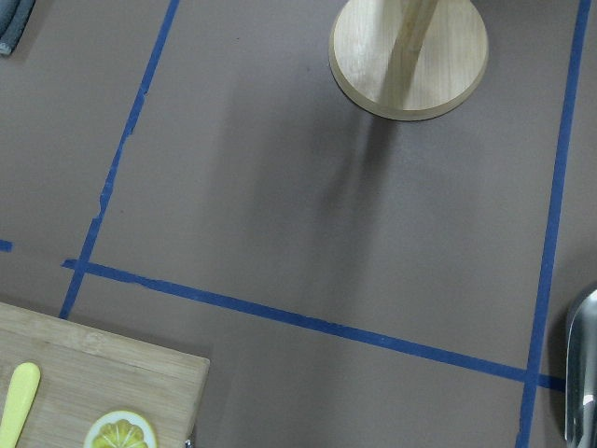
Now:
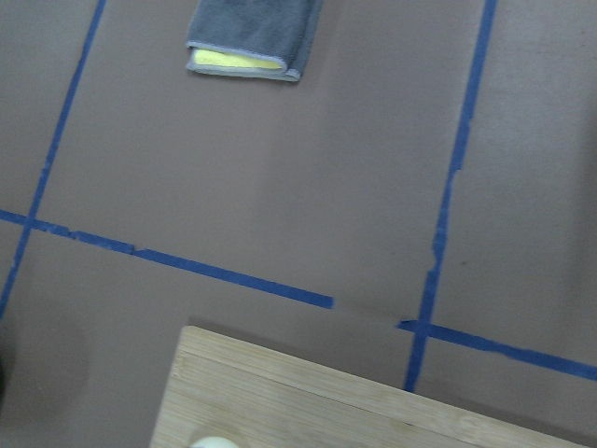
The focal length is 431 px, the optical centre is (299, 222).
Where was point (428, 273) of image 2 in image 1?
[93, 220]
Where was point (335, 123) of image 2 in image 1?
[37, 92]
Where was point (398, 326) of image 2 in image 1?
[62, 264]
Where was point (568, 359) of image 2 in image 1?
[189, 287]
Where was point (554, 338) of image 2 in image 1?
[181, 271]
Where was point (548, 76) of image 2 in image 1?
[209, 64]
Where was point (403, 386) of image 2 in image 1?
[57, 313]
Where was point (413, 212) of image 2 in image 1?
[89, 169]
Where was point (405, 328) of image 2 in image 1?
[67, 266]
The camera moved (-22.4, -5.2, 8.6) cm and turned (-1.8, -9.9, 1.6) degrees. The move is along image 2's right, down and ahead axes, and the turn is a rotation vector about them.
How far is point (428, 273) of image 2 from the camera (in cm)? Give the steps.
Match in image 1: (93, 220)
Lens distortion: small
Without the rotation = (93, 220) rotated by (1.8, 9.9, -1.6) degrees = (178, 211)
Shift in x = 178 - 428 = -250 px
Pixels from centre = 178 - 299 = -121 px
Depth = (focal length · move right - pixels from centre · move ahead) / shift = (431 · (-22.4) - (-121) · 8.6) / (-250) = (-9654.4 - (-1040.6)) / (-250) = -8613.8 / (-250) = 34.5 cm
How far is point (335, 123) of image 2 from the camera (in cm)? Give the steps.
Match in image 1: (37, 92)
Lens distortion: small
Without the rotation = (37, 92) rotated by (1.8, 9.9, -1.6) degrees = (125, 94)
Shift in x = 125 - 335 = -210 px
Pixels from centre = 125 - 299 = -174 px
Depth = (focal length · move right - pixels from centre · move ahead) / shift = (431 · (-22.4) - (-174) · 8.6) / (-210) = (-9654.4 - (-1496.4)) / (-210) = -8158 / (-210) = 38.8 cm
